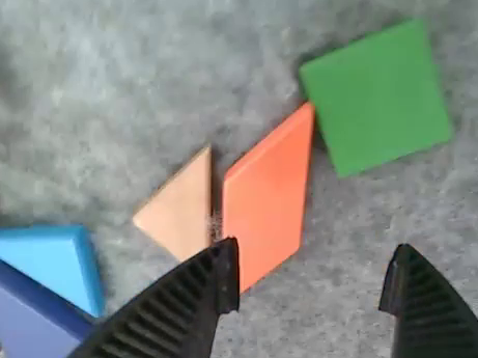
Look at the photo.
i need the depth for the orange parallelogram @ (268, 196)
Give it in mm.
148
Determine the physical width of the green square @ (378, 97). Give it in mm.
35
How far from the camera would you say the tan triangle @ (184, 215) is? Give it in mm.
153
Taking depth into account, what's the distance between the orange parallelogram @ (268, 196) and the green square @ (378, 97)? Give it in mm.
45
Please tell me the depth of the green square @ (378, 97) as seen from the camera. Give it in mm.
136
